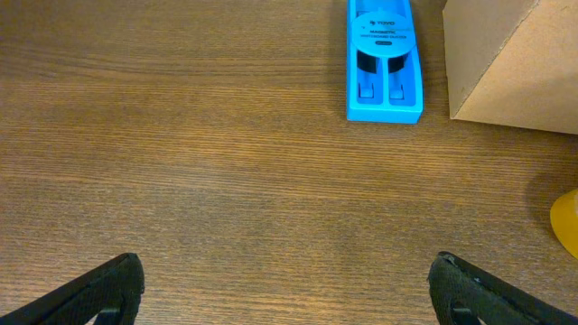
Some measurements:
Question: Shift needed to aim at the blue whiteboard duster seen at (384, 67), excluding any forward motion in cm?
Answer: 7.2cm right, 4.0cm up.

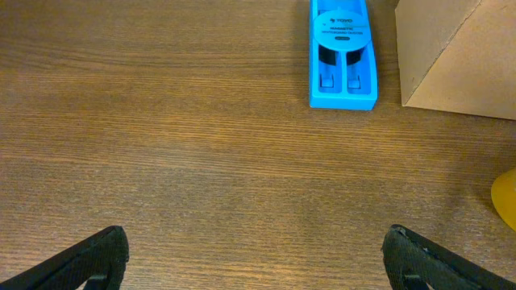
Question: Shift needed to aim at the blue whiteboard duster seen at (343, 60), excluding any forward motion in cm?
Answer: 7.2cm right, 3.9cm up.

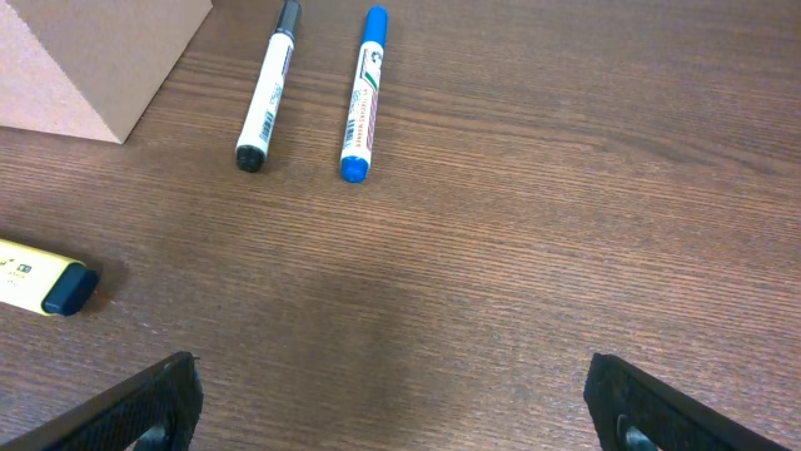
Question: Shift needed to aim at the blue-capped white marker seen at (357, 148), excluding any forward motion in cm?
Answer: 2.1cm left, 1.9cm up.

